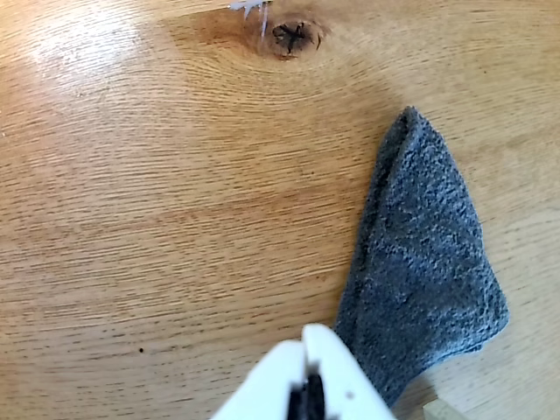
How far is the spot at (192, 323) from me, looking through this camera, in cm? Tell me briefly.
That's 11.6 centimetres.

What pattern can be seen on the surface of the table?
Wood grain with a dark knot

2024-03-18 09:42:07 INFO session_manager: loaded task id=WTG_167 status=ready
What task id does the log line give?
WTG_167

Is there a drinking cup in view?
No, there isn't

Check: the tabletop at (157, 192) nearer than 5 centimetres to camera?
nope

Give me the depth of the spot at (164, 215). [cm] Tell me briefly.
Maybe 11.5 centimetres.

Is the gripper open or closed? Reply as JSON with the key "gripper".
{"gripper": "closed"}

